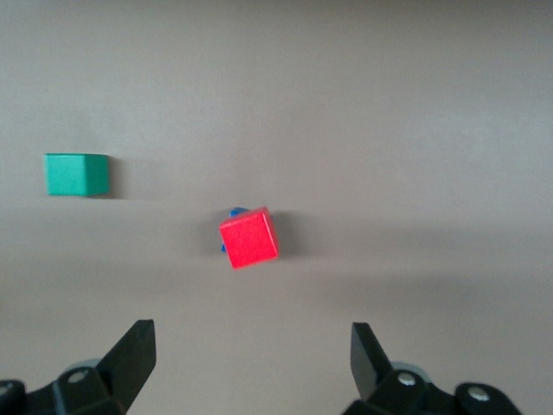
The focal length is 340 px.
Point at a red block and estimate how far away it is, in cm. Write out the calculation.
Pixel: (248, 233)
Edges: (224, 245), (273, 231)
Apparent size = √((273 − 224)² + (245 − 231)²) = 51 px
Actual size ≈ 5.3 cm
Distance from the camera = focal length × actual size / apparent size = 340 × 5.3 / 51 = 35.3 cm
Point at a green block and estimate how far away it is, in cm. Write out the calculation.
Pixel: (72, 173)
Edges: (76, 153), (76, 194)
Apparent size = 194 − 153 = 41 px
Actual size ≈ 4.9 cm
Distance from the camera = focal length × actual size / apparent size = 340 × 4.9 / 41 = 40.6 cm
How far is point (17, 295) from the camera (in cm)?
45.9
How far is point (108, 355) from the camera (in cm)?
11.9
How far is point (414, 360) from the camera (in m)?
0.450
